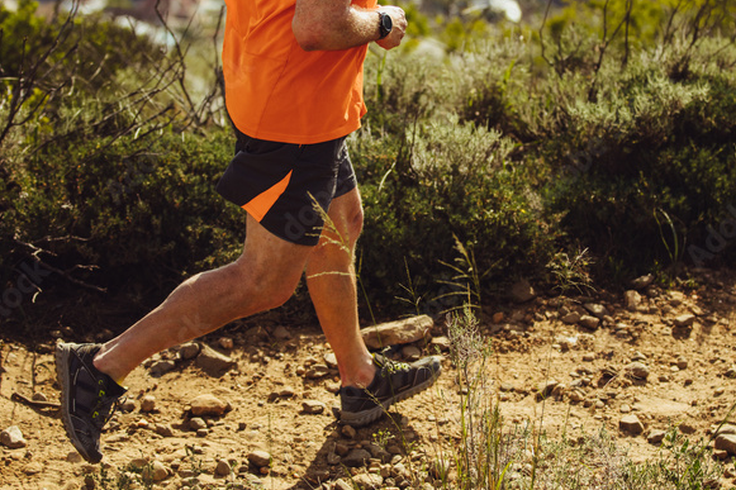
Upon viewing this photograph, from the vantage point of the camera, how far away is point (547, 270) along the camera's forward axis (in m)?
3.67

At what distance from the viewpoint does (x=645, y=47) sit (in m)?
5.05

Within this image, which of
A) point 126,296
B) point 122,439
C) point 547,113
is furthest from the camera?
point 547,113

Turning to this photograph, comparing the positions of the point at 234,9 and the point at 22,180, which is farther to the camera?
the point at 22,180

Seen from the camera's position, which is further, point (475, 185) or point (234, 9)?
point (475, 185)

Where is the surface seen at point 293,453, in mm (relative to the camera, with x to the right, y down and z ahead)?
(-239, 684, 2859)

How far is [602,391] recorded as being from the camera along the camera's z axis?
122 inches

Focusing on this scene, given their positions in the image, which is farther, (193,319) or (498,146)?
(498,146)

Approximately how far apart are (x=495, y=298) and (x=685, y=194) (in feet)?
3.52

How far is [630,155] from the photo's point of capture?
4018 mm

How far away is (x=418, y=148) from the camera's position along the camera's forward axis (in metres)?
3.87

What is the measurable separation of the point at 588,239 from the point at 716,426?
3.95ft

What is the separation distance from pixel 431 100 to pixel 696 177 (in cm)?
153

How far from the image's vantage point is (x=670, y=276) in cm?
368

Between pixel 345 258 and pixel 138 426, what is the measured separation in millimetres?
990

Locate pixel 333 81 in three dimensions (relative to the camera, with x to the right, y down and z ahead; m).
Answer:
(-0.09, -0.45, 2.30)

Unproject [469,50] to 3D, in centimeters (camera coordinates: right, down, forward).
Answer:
(66, -127, 532)

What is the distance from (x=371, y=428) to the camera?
293 centimetres

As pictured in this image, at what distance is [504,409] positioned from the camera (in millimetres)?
3021

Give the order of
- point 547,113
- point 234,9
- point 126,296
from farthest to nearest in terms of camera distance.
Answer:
point 547,113 > point 126,296 > point 234,9

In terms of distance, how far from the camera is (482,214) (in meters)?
3.62

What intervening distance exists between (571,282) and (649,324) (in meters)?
0.37

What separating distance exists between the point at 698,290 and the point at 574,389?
913 millimetres
